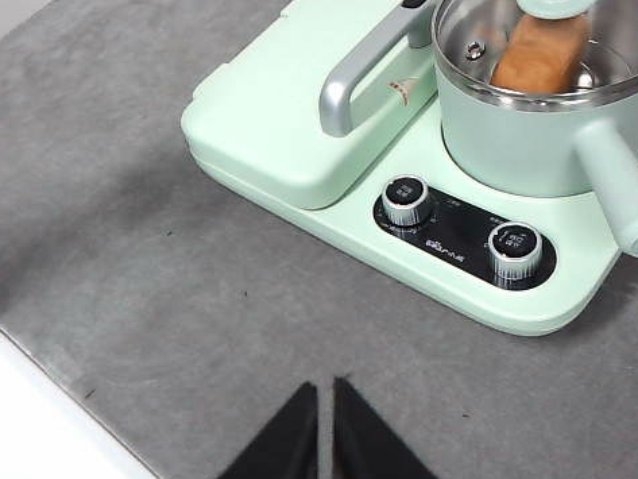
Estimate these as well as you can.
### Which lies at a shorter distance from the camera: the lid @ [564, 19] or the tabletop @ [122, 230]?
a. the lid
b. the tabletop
a

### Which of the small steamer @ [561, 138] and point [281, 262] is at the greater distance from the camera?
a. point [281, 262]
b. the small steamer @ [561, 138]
a

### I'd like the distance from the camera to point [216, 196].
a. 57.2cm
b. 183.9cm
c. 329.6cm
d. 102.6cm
a

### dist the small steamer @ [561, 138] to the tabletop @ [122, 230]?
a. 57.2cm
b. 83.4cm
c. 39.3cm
c

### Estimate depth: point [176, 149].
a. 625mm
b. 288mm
a

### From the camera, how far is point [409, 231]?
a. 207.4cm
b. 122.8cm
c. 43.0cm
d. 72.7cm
c

